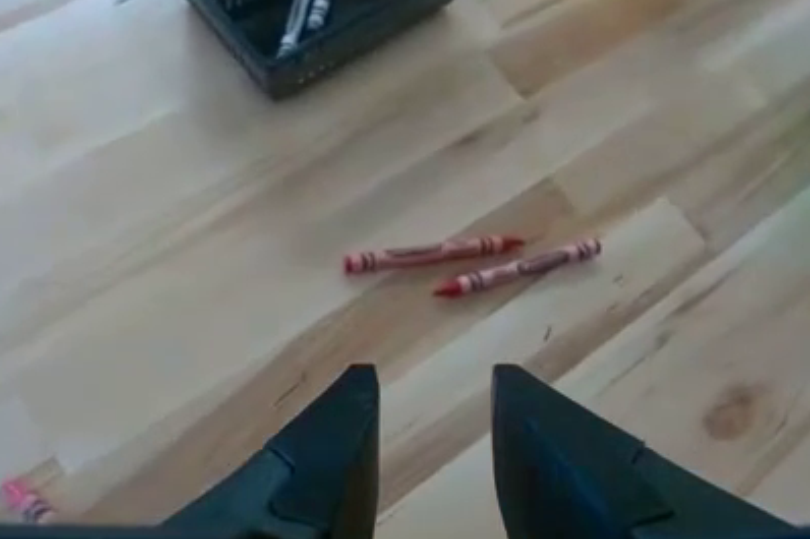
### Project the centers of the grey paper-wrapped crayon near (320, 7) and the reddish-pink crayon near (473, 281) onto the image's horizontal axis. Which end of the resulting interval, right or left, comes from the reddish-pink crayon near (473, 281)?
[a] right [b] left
a

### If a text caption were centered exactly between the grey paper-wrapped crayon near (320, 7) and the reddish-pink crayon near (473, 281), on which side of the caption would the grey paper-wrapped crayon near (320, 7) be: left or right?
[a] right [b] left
b

